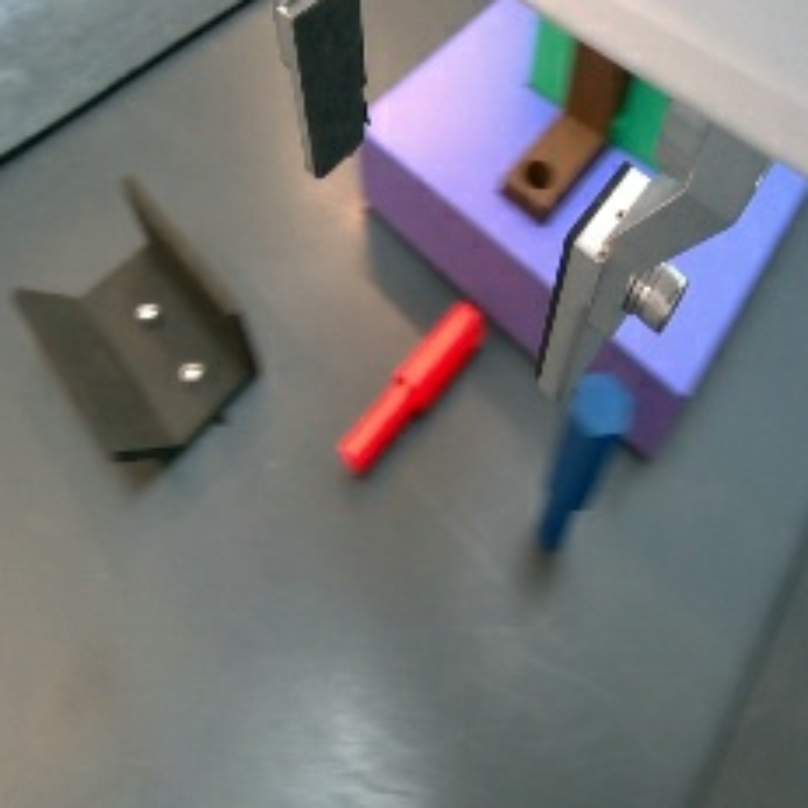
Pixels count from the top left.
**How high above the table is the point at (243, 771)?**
It's 0.0 cm up.

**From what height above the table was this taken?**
It's 27.6 cm up.

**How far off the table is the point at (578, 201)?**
Its height is 5.4 cm.

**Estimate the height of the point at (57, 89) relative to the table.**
Its height is 1.5 cm.

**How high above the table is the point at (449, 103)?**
Its height is 5.4 cm.

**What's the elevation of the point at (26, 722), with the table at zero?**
It's 0.0 cm up.

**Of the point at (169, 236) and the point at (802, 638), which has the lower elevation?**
The point at (802, 638) is lower.

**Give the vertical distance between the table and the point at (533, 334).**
It's 1.8 cm up.

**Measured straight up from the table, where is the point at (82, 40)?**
Its height is 2.8 cm.

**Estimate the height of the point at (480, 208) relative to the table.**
Its height is 5.4 cm.

